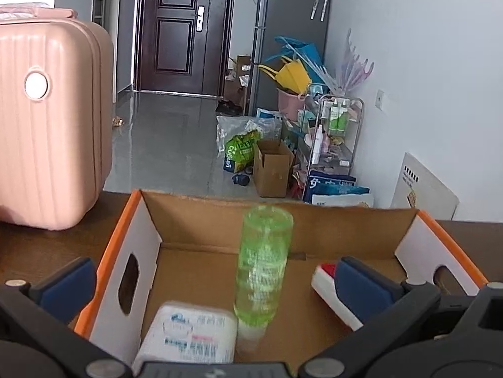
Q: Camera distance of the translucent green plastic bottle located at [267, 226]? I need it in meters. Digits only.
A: 0.225
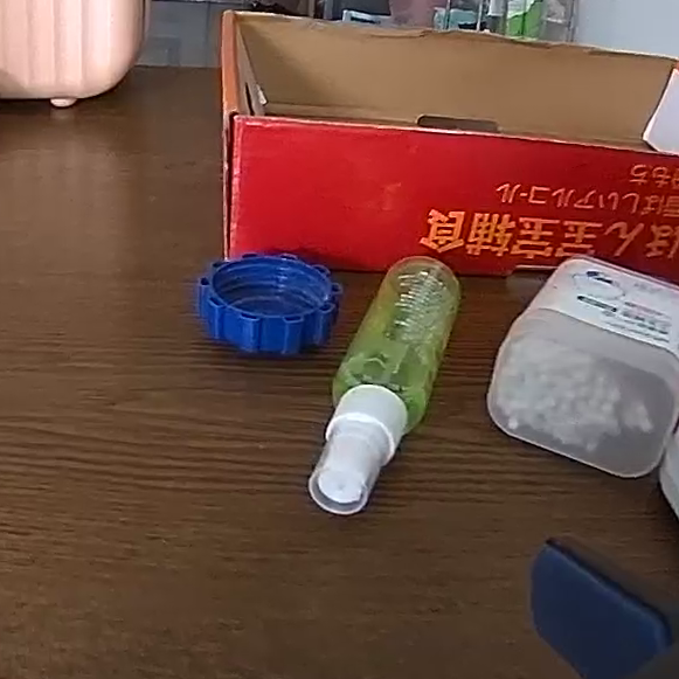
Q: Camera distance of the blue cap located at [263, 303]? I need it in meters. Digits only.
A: 0.346
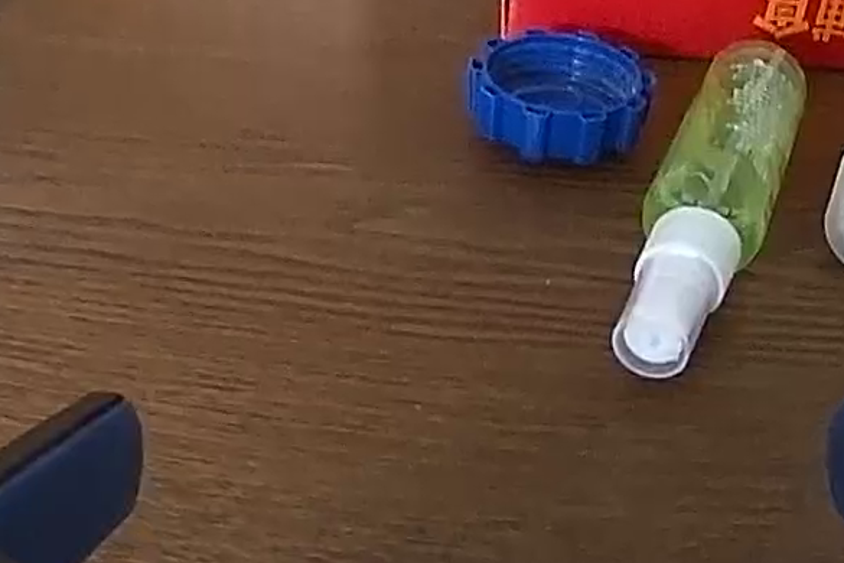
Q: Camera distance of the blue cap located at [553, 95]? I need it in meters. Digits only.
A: 0.322
